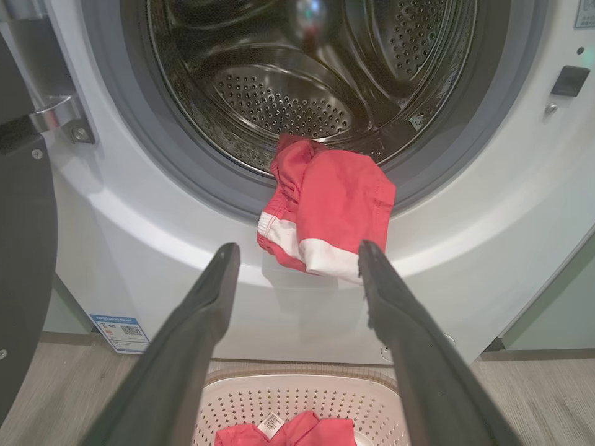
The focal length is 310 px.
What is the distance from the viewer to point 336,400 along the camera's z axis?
415 mm

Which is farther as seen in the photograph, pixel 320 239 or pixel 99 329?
pixel 99 329

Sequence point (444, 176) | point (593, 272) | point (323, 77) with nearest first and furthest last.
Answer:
point (444, 176) < point (593, 272) < point (323, 77)

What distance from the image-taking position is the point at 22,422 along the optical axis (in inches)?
18.73

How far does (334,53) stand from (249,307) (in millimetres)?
472

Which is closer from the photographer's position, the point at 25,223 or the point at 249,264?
the point at 25,223

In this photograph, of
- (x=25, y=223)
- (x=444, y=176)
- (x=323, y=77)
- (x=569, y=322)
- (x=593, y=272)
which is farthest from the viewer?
(x=323, y=77)

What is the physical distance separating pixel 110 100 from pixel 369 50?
18.20 inches

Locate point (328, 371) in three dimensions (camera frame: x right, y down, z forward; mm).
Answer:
(39, 189, 390)

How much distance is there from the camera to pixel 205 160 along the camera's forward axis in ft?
1.039

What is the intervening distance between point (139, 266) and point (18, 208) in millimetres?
154

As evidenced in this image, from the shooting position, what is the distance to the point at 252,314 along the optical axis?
1.380 feet

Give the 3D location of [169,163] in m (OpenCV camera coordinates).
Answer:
(-0.120, -0.056, 0.288)

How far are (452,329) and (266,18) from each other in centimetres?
59.5

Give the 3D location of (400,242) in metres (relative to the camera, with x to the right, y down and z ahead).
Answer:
(0.117, 0.022, 0.346)

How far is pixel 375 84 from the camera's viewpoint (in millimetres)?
581

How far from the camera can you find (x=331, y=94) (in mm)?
608

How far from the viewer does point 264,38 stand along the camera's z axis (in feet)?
1.808

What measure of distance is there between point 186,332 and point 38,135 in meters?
0.254

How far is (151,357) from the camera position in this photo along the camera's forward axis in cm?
6.8

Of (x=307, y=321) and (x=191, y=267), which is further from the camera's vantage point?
(x=307, y=321)

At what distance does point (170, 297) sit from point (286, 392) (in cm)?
19.8

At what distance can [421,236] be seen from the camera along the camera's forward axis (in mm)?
337
